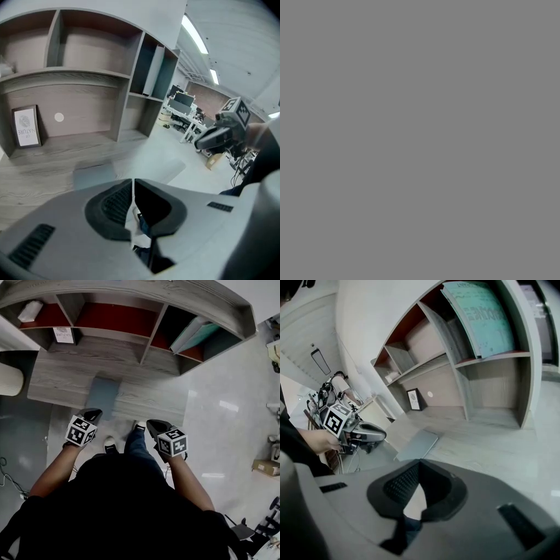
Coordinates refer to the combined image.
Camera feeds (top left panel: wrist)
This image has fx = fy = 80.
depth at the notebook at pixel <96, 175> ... 27.0cm
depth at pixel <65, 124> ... 34.2cm
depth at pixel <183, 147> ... 233.3cm
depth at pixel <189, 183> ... 128.9cm
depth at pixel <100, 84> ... 33.3cm
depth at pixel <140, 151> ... 47.2cm
